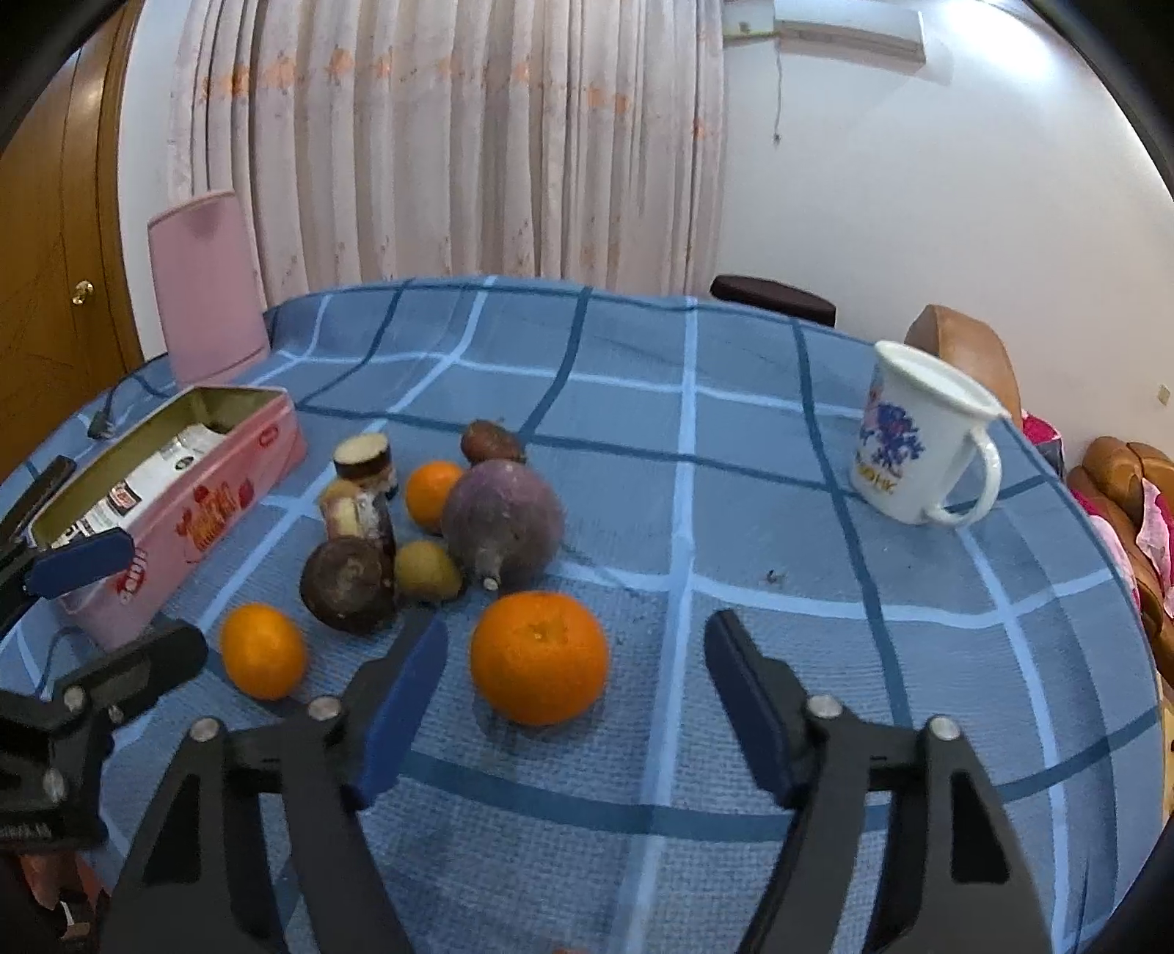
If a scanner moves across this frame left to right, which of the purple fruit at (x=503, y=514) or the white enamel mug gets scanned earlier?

the purple fruit

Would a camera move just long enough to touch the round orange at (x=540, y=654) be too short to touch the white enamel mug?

yes

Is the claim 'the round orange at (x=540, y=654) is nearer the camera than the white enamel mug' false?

no

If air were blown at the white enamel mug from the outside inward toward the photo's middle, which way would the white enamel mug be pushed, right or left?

left

